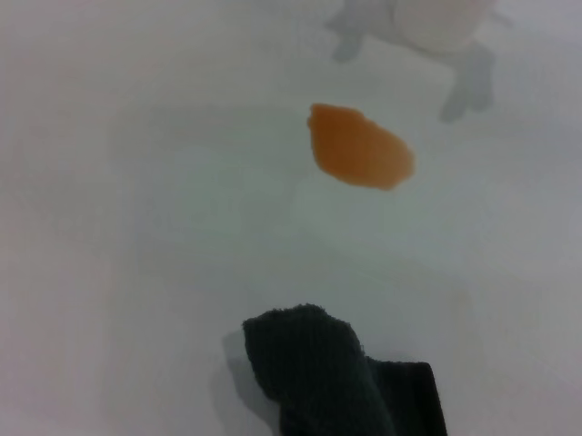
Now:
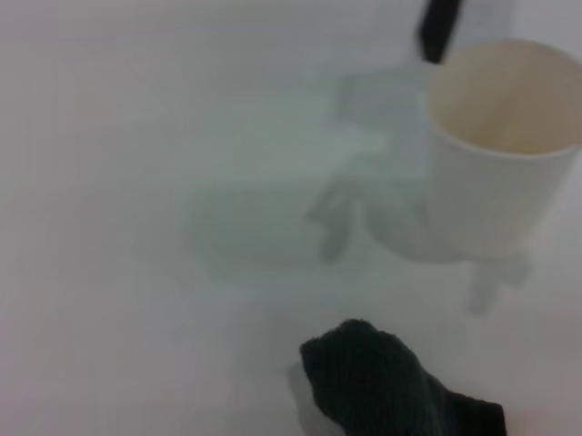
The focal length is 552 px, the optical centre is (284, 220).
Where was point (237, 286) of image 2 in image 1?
[229, 13]
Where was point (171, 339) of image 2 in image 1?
[168, 29]
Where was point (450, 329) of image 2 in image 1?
[384, 84]
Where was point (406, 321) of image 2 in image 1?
[354, 71]
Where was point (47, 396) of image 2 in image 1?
[59, 35]
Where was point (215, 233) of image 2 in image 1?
out of view
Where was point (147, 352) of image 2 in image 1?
[146, 32]
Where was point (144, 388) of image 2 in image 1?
[139, 53]
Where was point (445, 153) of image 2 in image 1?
out of view
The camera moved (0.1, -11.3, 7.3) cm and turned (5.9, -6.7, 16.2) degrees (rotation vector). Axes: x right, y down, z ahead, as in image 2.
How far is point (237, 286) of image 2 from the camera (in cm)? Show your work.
In image 1: (229, 13)
Lens distortion: small
Corrected for the turn = (229, 13) rotated by (-5.9, 6.7, -16.2) degrees = (248, 90)
Disparity in y = 90 - 286 = -196 px
Pixels from centre = 90 - 220 = -130 px
Depth = (focal length * move down - pixels from centre * move ahead) / disparity = (552 * (-11.3) - (-130) * 7.3) / (-196) = (-6237.6 - (-949)) / (-196) = -5288.6 / (-196) = 27.0 cm
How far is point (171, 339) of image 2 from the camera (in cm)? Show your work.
In image 1: (168, 29)
Lens distortion: small
Corrected for the turn = (168, 29) rotated by (-5.9, 6.7, -16.2) degrees = (197, 122)
Disparity in y = 122 - 339 = -217 px
Pixels from centre = 122 - 220 = -98 px
Depth = (focal length * move down - pixels from centre * move ahead) / disparity = (552 * (-11.3) - (-98) * 7.3) / (-217) = (-6237.6 - (-715.4)) / (-217) = -5522.2 / (-217) = 25.4 cm
